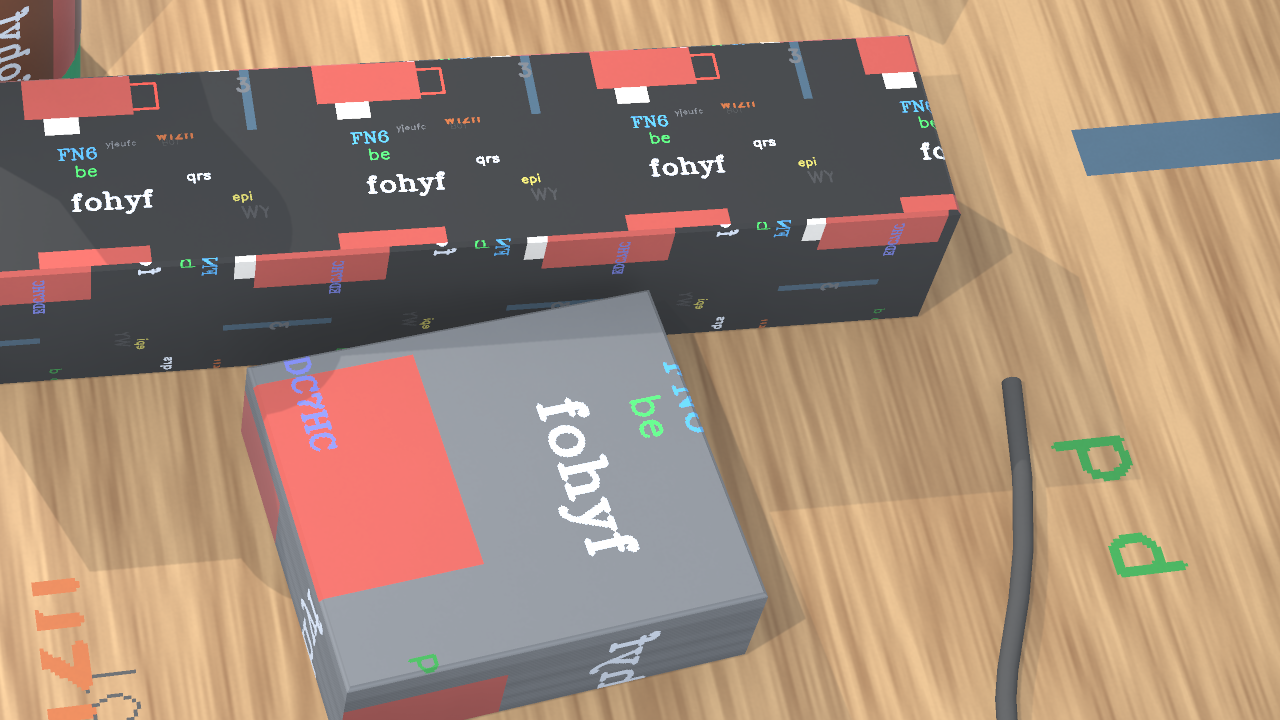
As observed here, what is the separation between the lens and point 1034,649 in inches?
23.26

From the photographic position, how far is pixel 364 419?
0.566 m

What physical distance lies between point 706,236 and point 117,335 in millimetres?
114

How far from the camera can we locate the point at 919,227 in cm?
59.9

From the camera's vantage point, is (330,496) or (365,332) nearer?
(330,496)

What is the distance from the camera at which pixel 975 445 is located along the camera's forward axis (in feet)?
2.015

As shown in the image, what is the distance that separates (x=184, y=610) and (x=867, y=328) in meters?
0.153

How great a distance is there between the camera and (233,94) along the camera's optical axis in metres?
0.585

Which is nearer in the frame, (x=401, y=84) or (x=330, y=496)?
(x=330, y=496)

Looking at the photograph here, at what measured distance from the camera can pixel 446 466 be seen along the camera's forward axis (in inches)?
22.18

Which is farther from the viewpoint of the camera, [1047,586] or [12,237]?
[1047,586]

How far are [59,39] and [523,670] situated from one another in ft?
0.517

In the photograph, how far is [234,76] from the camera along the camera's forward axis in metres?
0.587

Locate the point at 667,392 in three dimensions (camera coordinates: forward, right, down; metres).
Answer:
(0.580, 0.005, 0.006)

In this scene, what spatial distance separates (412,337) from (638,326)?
44 mm

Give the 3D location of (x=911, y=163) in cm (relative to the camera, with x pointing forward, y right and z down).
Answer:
(60.2, 5.4, -3.9)

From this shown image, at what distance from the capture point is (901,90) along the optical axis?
61.1 centimetres
